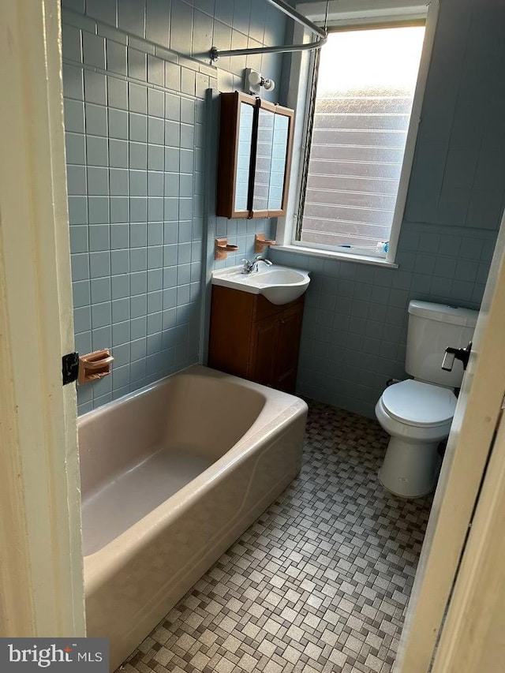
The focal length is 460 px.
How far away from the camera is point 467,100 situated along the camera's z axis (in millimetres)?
2395

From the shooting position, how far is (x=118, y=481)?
2182 mm

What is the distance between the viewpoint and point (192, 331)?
260 cm

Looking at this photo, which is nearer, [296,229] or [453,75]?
[453,75]

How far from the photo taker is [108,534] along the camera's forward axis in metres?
1.87

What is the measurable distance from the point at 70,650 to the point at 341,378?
7.68 feet

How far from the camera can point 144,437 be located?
236 centimetres

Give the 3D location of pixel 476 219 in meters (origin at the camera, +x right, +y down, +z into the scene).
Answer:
(1.21, -0.63, 2.50)

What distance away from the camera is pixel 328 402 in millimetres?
3227

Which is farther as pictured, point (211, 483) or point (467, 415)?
point (211, 483)

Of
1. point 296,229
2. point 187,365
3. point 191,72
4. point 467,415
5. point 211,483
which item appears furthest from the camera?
point 296,229

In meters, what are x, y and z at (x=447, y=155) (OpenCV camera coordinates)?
(1.05, -0.97, 2.50)

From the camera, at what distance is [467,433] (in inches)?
26.8

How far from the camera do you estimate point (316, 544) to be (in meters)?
2.02

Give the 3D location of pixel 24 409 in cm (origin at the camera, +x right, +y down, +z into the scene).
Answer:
(-40, 13, 82)

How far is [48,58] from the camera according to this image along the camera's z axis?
2.33ft

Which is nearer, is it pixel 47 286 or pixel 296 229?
pixel 47 286

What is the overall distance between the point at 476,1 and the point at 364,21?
61 cm

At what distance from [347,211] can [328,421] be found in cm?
138

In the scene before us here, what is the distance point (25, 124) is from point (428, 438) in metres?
2.07

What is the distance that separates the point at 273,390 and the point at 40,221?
1806mm

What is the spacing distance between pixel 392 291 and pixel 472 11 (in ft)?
4.77

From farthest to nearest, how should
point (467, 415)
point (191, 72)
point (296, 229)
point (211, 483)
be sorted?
point (296, 229), point (191, 72), point (211, 483), point (467, 415)
